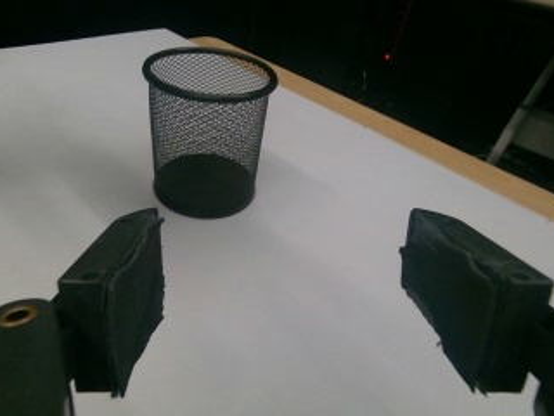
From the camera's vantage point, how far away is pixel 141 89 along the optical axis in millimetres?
428

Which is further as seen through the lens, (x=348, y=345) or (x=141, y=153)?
(x=141, y=153)

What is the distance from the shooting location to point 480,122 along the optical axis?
158.9 centimetres

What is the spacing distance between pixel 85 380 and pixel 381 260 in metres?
0.238

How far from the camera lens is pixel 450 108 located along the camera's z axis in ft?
5.372

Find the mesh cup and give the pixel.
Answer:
(205,130)

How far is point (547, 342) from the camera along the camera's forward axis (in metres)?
0.068

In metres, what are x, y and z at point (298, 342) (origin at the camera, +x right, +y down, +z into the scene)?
(0.012, 0.076, 0.214)

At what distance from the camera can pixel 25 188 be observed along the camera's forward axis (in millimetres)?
271

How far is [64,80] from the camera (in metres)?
0.413

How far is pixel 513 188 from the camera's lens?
1.416 feet

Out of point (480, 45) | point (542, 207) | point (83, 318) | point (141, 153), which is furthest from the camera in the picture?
point (480, 45)

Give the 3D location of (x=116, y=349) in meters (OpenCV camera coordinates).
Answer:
(-0.030, 0.026, 0.067)

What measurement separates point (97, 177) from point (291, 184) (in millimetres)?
163

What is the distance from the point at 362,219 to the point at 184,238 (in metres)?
0.145

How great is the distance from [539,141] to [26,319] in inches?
69.26

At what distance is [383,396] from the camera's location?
7.84 inches

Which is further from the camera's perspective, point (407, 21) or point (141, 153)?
point (407, 21)
